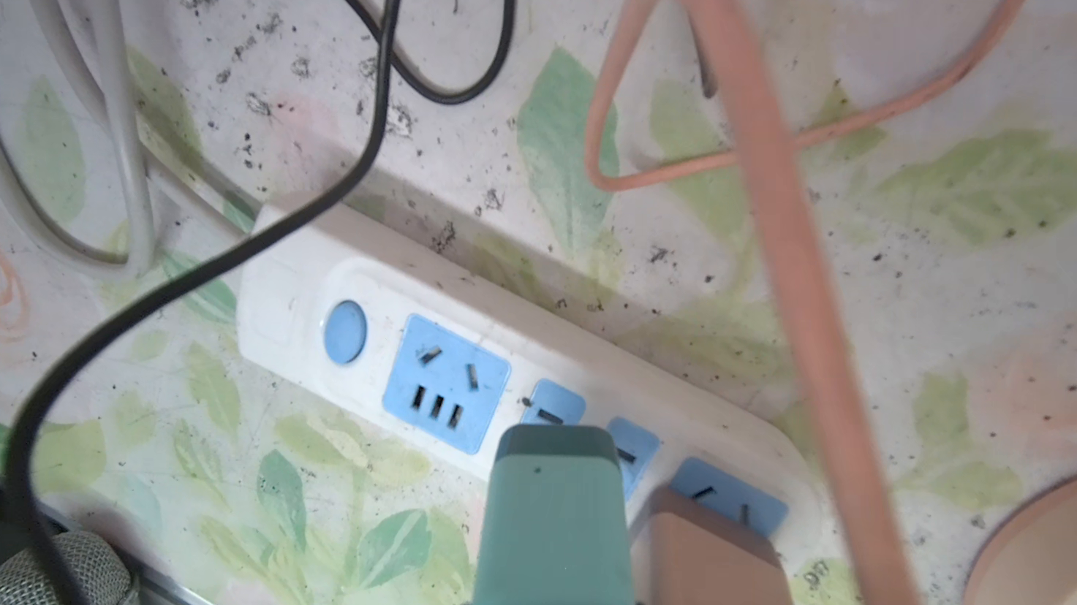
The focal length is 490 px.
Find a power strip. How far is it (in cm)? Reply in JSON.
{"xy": [416, 345], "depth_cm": 14.7}
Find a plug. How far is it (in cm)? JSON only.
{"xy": [708, 576], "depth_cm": 12.1}
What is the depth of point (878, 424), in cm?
16.0
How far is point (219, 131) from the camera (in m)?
0.166
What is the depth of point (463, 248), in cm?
16.5
